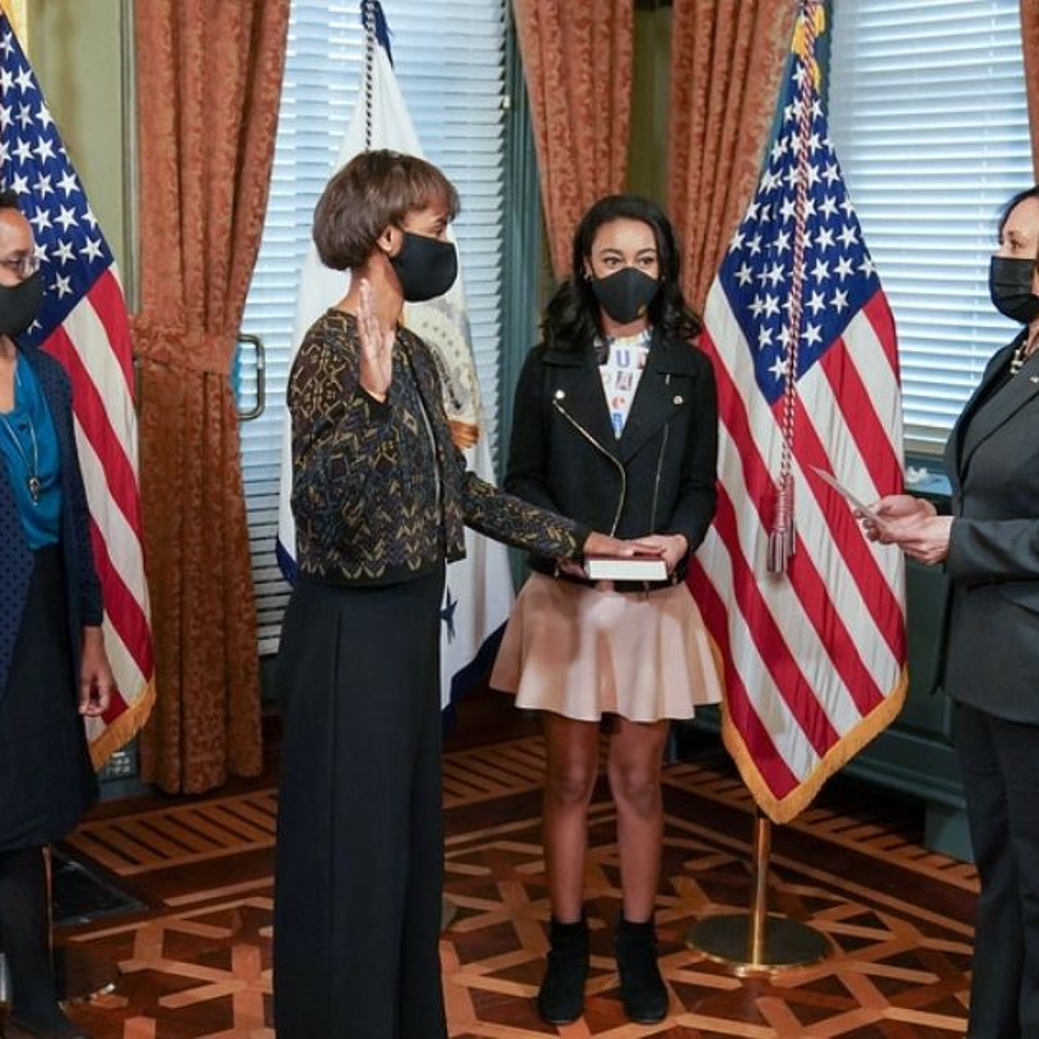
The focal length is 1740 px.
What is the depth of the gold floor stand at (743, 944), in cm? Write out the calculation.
Opposite edges: (688, 942), (831, 942)
True size ~ 31.6 cm
Size in pixels = 831 - 688 = 143 px
Distance = focal length * true size / size in pixels = 1740 * 31.6 / 143 = 384.5 cm
